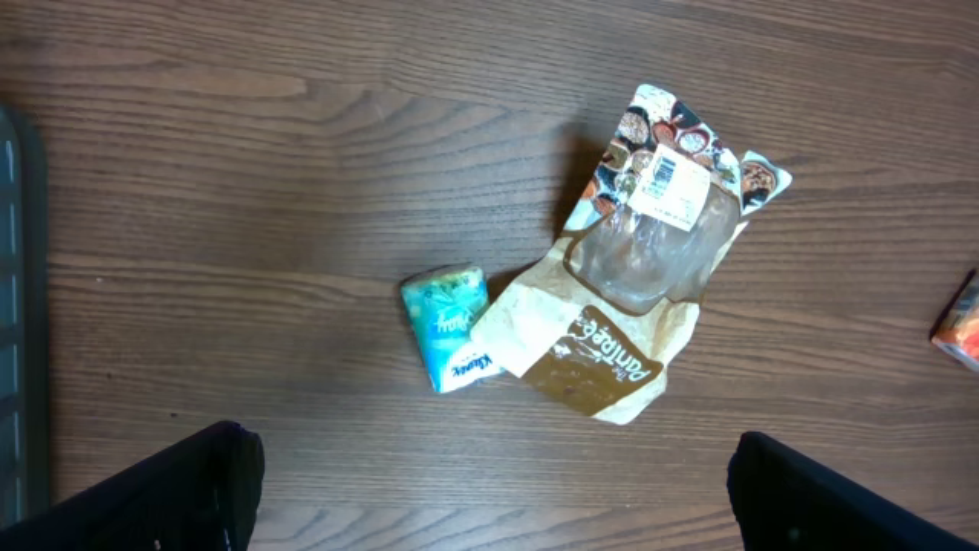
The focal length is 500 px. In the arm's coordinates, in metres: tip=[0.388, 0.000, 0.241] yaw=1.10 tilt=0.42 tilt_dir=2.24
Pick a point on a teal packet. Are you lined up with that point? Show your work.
Teal packet: at (444, 293)
Going straight down, the gripper lands at: (424, 305)
Gap right in the image ≈ 0.013 m
Gap up in the image ≈ 0.008 m
Image right, in the arm's axes = (cos(yaw), sin(yaw)) = (cos(1.10), sin(1.10)) = (0.454, 0.891)
Image up, in the arm's axes = (-sin(yaw), cos(yaw)) = (-0.891, 0.454)
Move = gap right * image right + gap up * image up = 0.013 * (0.454, 0.891) + 0.008 * (-0.891, 0.454) = (-0.001, 0.015) m
Goal = tip + move = (0.388, 0.000) + (-0.001, 0.015) = (0.387, 0.015) m
Length of the move = sqrt((-0.001)^2 + 0.015^2) = 0.015 m
Lined up (within 0.02 m)? 0.015 < 0.02, so yes
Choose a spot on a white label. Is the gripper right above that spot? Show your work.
White label: at (667, 198)
Going straight down, the gripper lands at: (424, 305)
Gap right in the image ≈ 0.142 m
Gap up in the image ≈ 0.068 m
Image right, in the arm's axes = (cos(yaw), sin(yaw)) = (cos(1.10), sin(1.10)) = (0.454, 0.891)
Image up, in the arm's axes = (-sin(yaw), cos(yaw)) = (-0.891, 0.454)
Move = gap right * image right + gap up * image up = 0.142 * (0.454, 0.891) + 0.068 * (-0.891, 0.454) = (0.004, 0.157) m
Goal = tip + move = (0.388, 0.000) + (0.004, 0.157) = (0.392, 0.157) m
Length of the move = sqrt(0.004^2 + 0.157^2) = 0.157 m
Lined up (within 0.02 m)? 0.157 >= 0.02, so no
